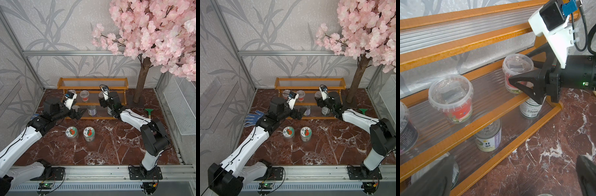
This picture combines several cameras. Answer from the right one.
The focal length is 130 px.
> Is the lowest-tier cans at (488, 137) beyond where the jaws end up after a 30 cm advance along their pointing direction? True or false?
False.
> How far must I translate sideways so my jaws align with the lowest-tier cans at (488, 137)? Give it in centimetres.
5.8 cm to the left or so.
